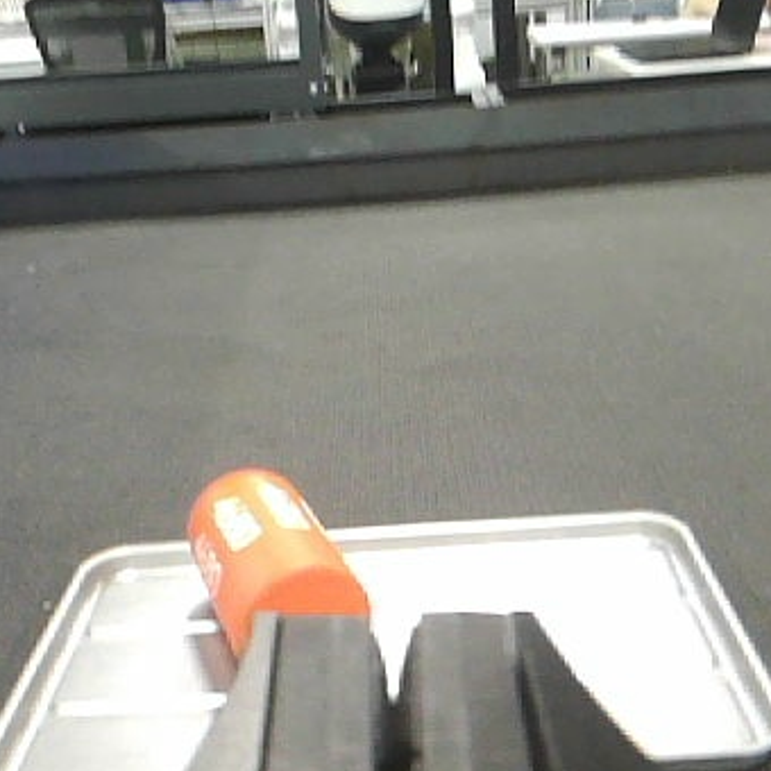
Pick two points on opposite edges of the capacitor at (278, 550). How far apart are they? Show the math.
Real size ≈ 4.4 cm
Edge pixels: (203, 580), (324, 533)
Size in the image = √((324 - 203)² + (580 - 533)²) = 130 px
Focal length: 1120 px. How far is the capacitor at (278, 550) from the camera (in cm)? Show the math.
Depth = focal length · real size / size in the image = 1120 · 4.4 / 130 = 37.9 cm
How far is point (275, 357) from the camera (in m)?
0.661
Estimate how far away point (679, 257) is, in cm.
79.2
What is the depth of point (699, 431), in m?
0.524
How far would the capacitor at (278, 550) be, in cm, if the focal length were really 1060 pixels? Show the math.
Depth = focal length · real size / size in the image = 1060 · 4.4 / 130 = 35.9 cm
